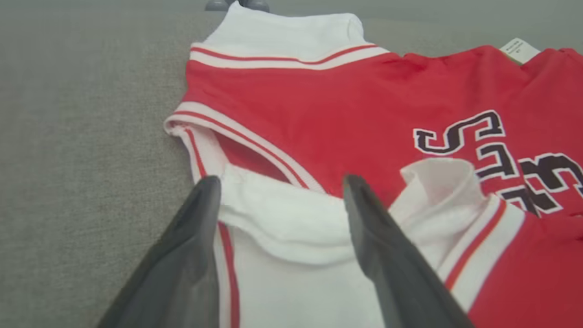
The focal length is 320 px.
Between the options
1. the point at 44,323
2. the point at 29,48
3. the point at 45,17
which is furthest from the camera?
the point at 45,17

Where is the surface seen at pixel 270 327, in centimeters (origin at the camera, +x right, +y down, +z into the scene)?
(-0.8, 6.2, 12.1)

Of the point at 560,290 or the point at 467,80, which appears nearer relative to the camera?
the point at 560,290

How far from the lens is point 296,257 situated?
133 millimetres

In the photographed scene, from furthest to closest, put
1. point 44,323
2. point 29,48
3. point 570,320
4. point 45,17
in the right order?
point 45,17, point 29,48, point 570,320, point 44,323

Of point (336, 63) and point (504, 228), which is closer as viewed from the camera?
point (504, 228)

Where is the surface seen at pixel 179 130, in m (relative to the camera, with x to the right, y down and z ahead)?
(-0.060, -0.018, 0.169)

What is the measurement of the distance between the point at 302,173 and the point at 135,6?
0.521 metres

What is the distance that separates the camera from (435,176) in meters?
0.161

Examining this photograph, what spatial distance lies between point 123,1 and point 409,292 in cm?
61.1

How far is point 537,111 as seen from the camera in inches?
10.35

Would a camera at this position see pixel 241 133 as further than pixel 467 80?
No

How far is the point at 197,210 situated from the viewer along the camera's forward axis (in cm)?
8.4

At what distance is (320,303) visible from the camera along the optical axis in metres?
0.127

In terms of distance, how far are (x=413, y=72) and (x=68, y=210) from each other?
0.834ft

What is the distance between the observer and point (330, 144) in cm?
18.6

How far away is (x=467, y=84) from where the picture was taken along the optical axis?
25.9 centimetres

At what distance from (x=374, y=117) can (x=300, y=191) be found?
89mm

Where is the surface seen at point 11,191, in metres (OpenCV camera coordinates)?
(-0.126, 0.012, 0.137)

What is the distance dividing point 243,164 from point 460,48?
0.982ft

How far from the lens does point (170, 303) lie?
0.066 meters

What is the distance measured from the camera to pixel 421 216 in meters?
0.151

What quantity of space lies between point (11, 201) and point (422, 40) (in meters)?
0.358
